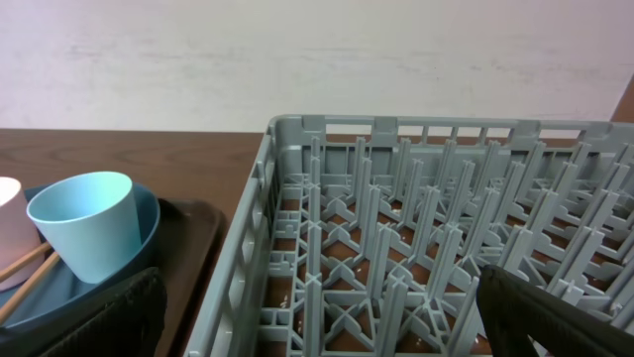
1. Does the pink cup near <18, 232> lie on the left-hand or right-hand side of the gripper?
For the pink cup near <18, 232>, it's left.
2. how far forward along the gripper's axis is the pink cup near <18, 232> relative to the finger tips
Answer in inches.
It's 6.2 in.
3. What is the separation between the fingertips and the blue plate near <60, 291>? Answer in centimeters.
I'd put it at 30.6 cm.
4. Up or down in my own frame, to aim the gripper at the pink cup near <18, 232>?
In the end effector's frame, pointing straight at the pink cup near <18, 232> requires the gripper to move down.
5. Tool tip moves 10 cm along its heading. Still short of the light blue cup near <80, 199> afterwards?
Yes.
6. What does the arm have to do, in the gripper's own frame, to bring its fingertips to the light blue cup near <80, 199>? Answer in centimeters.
Move the gripper 21.8 cm left, 7.1 cm down and 18.8 cm forward.
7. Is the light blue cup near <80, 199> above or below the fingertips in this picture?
In the picture, the light blue cup near <80, 199> is above the fingertips.
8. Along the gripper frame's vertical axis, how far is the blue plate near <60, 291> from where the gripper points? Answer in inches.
The gripper's vertical error to the blue plate near <60, 291>, expressed in its own frame, is 5.6 in down.
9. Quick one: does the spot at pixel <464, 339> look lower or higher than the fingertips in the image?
The spot at pixel <464, 339> is lower in the image.
